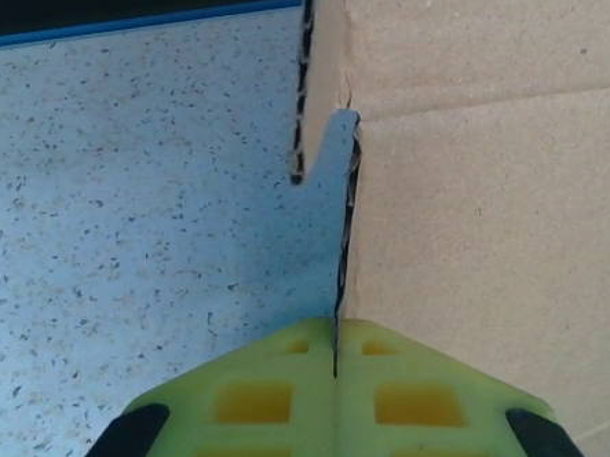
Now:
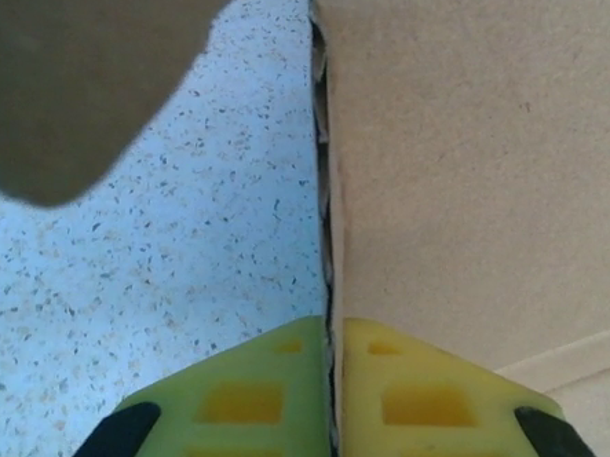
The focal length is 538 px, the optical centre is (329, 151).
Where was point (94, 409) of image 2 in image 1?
out of view
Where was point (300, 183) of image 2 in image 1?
[230, 288]
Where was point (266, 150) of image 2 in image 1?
[188, 258]
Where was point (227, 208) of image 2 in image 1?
[159, 334]
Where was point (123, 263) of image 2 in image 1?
[57, 426]
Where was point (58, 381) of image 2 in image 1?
out of view
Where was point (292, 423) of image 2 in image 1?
on the gripper
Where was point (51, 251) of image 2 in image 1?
out of view
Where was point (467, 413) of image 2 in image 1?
on the gripper
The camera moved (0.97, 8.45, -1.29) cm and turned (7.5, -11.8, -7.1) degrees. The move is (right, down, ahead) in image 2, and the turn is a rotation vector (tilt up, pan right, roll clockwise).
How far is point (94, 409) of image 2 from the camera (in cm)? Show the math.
In image 1: out of view, so can't triangulate
Depth by eye ≈ 21.2 cm
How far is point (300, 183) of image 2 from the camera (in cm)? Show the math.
In image 1: (230, 288)
Lens distortion: small
With the camera's turn undone = (230, 288) rotated by (-7.5, 11.8, 7.1) degrees = (319, 356)
Parallax in y = 356 - 183 = 173 px
Pixels from centre = 356 - 151 = 205 px
Depth = (focal length × move down - pixels from centre × move ahead) / parallax = (538 × 8.45 - 205 × (-1.29)) / 173 = (4546.1 - (-264.45)) / 173 = 4810.55 / 173 = 27.8 cm
